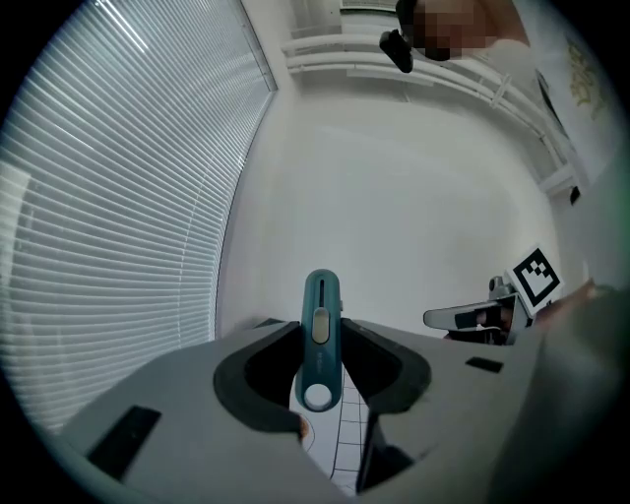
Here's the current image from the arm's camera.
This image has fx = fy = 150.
Operator: Which one is less deep in the scene, pixel <230, 164> or the knife at <321, 335>?
Robot: the knife at <321, 335>
Operator: What is the depth value of pixel <336, 118>?
Robot: 92.4 cm
Operator: Estimate depth: pixel <394, 243>.
Robot: 71.6 cm
Operator: Could you estimate how far pixel <374, 188> is from the camera?
Robot: 78.1 cm
Operator: Estimate depth: pixel <332, 309>.
Robot: 10.8 cm
Operator: How far is pixel <409, 294> from where the picture was taken?
Robot: 66.1 cm
Operator: Check whether the distance from the camera to pixel <330, 243> exceeds 100 cm.
Robot: no
